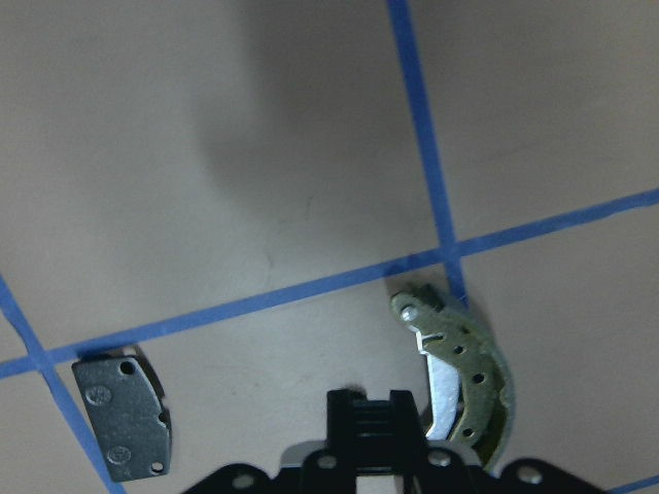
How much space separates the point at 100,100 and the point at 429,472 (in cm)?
21.6

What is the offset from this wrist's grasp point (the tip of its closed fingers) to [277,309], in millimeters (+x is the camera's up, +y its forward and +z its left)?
(22, 118, 44)

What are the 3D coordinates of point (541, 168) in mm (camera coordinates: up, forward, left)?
(45, 267, -117)

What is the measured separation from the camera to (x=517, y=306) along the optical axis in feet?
0.97

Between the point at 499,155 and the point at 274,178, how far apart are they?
123 millimetres

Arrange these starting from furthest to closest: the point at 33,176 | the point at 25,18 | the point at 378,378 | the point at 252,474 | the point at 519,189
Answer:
the point at 378,378, the point at 519,189, the point at 33,176, the point at 25,18, the point at 252,474

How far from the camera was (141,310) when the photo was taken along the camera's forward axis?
26.9 cm

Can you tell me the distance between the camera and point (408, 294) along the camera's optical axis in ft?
0.87

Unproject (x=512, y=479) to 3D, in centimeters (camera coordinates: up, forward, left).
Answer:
(-5.0, 10.4, -3.9)

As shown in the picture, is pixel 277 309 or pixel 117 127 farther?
pixel 277 309

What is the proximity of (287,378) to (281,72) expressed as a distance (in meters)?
0.18

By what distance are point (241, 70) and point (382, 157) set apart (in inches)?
3.28

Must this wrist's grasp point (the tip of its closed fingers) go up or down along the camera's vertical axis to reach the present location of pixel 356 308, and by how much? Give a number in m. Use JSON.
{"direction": "up", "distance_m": 0.022}

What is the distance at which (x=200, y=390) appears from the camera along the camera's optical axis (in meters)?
0.29

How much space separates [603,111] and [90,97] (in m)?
0.27

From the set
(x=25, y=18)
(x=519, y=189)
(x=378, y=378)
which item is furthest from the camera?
(x=378, y=378)

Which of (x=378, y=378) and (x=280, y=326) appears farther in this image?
(x=378, y=378)

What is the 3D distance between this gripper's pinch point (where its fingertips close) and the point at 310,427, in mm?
165

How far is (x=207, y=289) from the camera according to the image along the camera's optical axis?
0.883ft

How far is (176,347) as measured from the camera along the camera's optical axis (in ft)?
0.92

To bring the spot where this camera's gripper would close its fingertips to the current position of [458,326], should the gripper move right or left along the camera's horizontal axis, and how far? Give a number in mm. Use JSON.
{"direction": "right", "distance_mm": 60}

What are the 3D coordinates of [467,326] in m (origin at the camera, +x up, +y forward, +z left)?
(-0.043, 0.261, -0.074)

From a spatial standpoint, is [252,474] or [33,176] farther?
[33,176]

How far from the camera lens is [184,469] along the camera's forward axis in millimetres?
312

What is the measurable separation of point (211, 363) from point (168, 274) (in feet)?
0.20

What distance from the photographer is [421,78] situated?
0.794 ft

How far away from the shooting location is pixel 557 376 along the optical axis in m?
0.32
